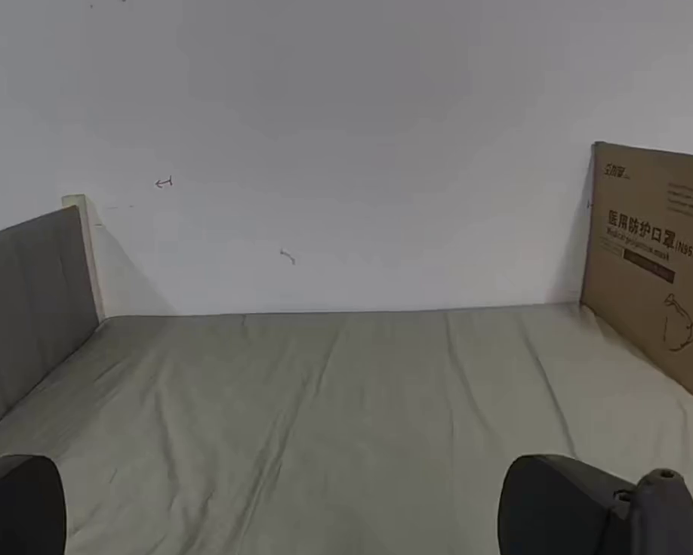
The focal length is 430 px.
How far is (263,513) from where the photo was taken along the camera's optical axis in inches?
20.60

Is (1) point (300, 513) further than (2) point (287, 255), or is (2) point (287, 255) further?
(2) point (287, 255)

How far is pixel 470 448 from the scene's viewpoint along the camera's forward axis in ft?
2.159

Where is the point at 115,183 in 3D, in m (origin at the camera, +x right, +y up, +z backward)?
(-0.636, 0.262, -1.054)

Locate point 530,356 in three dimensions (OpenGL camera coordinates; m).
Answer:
(0.430, -0.181, -0.942)

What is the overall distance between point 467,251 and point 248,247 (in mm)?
611

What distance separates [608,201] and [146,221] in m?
1.320

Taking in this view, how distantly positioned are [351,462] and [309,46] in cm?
94.9

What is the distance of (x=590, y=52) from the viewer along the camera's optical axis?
1030mm

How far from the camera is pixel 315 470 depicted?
613mm

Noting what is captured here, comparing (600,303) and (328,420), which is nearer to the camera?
(328,420)

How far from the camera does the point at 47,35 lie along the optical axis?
89.2 centimetres

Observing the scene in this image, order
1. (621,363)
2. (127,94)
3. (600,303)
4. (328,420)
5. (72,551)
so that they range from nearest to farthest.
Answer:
(72,551) → (328,420) → (621,363) → (127,94) → (600,303)

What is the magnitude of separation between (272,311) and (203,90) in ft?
2.091

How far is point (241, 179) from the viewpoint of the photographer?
1083 mm

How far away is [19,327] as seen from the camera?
73.1cm

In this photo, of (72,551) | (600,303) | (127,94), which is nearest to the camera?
(72,551)

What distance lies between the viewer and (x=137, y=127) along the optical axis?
1013mm

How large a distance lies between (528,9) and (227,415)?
1.257 metres

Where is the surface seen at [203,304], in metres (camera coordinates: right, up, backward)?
(-0.409, -0.080, -1.186)

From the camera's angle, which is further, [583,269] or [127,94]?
[583,269]

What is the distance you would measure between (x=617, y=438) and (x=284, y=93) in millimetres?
1055

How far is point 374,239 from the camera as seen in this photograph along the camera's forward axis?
45.79 inches
